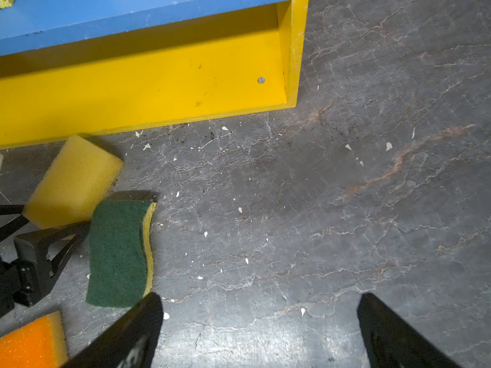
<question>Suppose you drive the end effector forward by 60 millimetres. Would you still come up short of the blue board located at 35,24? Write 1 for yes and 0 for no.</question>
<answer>1</answer>
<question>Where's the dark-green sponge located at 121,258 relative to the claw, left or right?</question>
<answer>left</answer>
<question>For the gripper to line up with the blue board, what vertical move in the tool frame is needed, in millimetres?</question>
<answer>up by 117 millimetres</answer>
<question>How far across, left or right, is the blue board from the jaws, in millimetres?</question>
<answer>left by 160 millimetres</answer>
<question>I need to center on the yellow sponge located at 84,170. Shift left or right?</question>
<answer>left</answer>
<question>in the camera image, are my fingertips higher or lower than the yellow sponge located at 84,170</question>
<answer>lower</answer>
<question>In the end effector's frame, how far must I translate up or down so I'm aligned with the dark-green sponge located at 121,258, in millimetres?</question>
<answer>down by 88 millimetres</answer>
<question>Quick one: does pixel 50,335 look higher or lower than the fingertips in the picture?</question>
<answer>lower</answer>
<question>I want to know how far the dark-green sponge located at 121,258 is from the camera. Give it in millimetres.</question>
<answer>234 millimetres</answer>
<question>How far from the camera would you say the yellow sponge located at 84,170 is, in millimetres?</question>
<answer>260 millimetres</answer>
